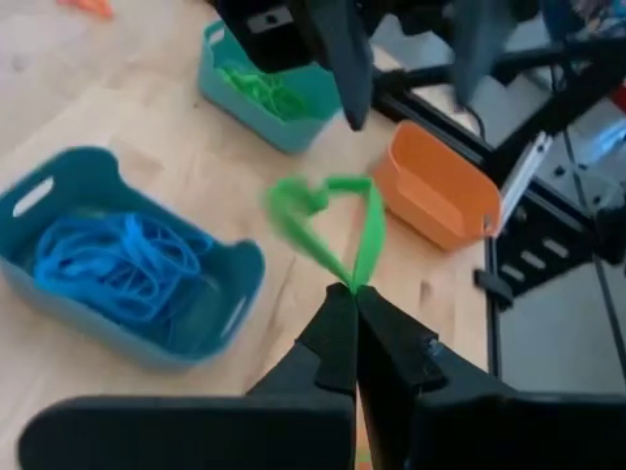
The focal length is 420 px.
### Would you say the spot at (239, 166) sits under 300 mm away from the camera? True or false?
false

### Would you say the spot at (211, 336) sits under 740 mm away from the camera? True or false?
true

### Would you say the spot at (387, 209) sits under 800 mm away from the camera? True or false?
true

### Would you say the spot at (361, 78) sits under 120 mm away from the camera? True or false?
false

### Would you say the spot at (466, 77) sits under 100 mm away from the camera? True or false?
false

